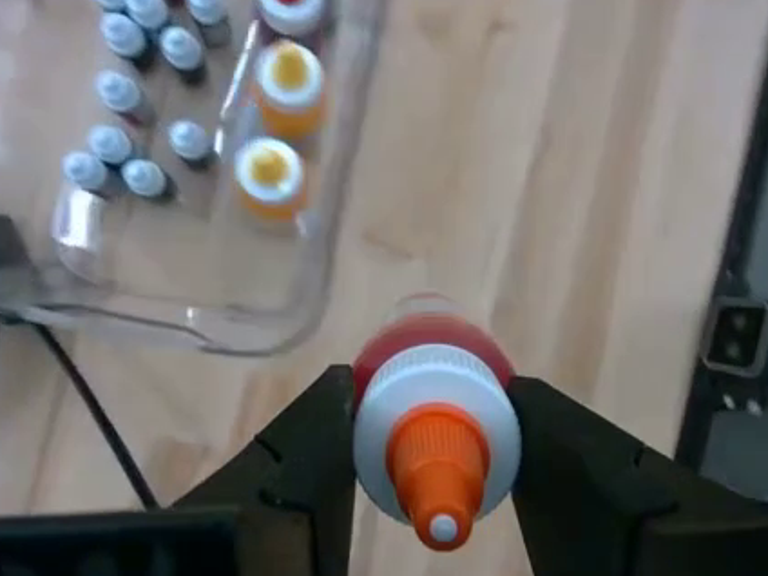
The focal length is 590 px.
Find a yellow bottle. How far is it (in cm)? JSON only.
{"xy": [292, 78], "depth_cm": 24.8}
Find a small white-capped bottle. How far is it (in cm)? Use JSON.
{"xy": [118, 91], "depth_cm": 29.9}
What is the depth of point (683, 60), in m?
0.390
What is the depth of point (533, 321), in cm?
37.6
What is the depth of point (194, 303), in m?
0.350
